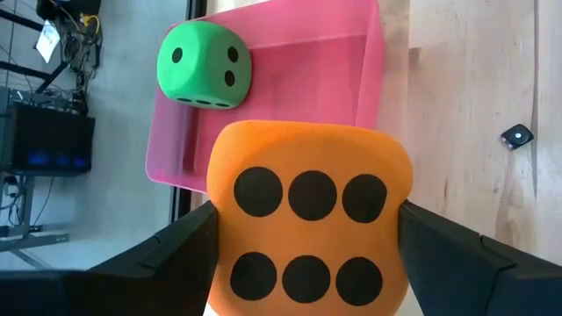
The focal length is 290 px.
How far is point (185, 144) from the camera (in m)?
0.383
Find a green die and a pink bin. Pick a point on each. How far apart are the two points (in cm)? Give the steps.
Green die: pixel (204, 55), depth ≈ 28.6 cm
Pink bin: pixel (313, 39), depth ≈ 30.3 cm
Gap in the image plane ≈ 11.4 cm
Depth gap = 30.3 − 28.6 = 1.7 cm
Straight-line distance = √(gap in the image plane² + depth gap²) = √(11.4² + 1.7²) = 11.5 cm
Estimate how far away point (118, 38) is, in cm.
233.8
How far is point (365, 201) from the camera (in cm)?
9.9
